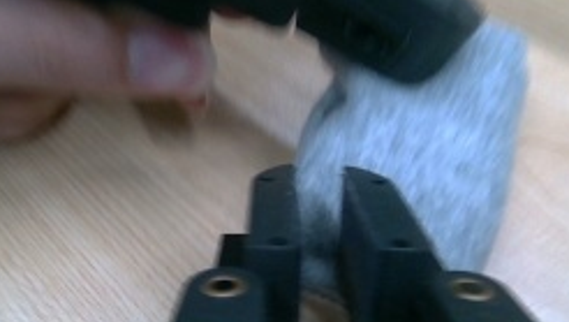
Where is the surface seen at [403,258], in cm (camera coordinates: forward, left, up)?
(7.2, -1.7, -1.4)

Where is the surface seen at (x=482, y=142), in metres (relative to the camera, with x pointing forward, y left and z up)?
(0.101, -0.039, 0.004)

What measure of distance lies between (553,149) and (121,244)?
0.123m

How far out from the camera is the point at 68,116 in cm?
16.1

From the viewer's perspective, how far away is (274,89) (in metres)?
0.164

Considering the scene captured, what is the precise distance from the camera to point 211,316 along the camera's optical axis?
0.207 feet

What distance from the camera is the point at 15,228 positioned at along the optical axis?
137 mm

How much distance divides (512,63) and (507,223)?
0.146 ft

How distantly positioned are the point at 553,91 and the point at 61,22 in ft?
0.455

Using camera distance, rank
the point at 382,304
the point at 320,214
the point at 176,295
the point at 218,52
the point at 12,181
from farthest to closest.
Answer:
the point at 218,52
the point at 12,181
the point at 176,295
the point at 320,214
the point at 382,304

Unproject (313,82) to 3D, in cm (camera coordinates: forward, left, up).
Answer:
(16.5, -0.9, 2.5)

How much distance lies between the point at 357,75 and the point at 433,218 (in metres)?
0.033

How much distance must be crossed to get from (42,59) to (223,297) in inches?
2.76

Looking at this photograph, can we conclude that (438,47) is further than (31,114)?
No

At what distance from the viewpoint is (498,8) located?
0.591ft

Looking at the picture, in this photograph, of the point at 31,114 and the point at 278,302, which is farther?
the point at 31,114

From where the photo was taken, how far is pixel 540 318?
0.115 metres

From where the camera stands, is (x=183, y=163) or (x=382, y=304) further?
(x=183, y=163)

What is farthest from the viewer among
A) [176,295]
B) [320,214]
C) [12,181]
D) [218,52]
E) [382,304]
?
[218,52]

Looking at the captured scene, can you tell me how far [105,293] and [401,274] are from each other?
8.3cm

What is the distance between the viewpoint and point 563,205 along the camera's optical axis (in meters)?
0.133

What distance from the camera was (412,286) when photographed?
7.2cm

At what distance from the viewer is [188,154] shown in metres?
0.150
